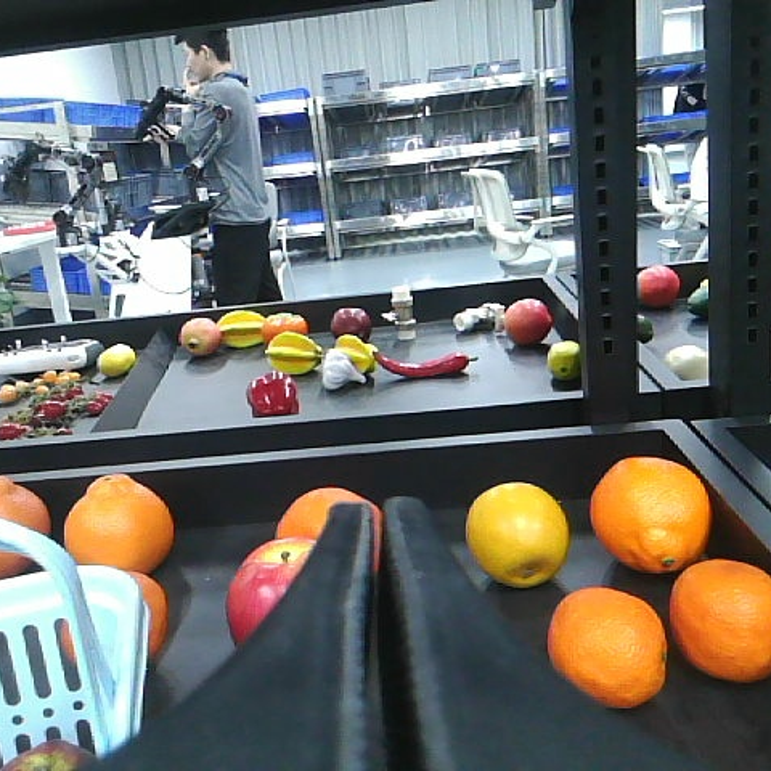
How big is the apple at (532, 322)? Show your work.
Actual size: about 7.4 cm
Opposite edges: (505, 322), (551, 322)
Size in pixels = 551 - 505 = 46 px
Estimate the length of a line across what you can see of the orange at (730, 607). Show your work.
Actual size: about 7.5 cm
Opposite edges: (730, 561), (730, 680)
Size in pixels = 680 - 561 = 119 px
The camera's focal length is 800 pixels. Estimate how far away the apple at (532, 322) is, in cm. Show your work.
Distance = focal length * actual size / size in pixels = 800 * 7.4 / 46 = 128.7 cm
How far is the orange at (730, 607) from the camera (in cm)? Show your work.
Distance = focal length * actual size / size in pixels = 800 * 7.5 / 119 = 50.4 cm
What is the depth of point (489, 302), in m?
1.54
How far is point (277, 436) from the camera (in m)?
0.93
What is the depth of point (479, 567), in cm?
73.6
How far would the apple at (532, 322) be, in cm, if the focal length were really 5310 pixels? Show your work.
Distance = focal length * actual size / size in pixels = 5310 * 7.4 / 46 = 854.2 cm
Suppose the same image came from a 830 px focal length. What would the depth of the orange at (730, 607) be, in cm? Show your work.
Distance = focal length * actual size / size in pixels = 830 * 7.5 / 119 = 52.3 cm
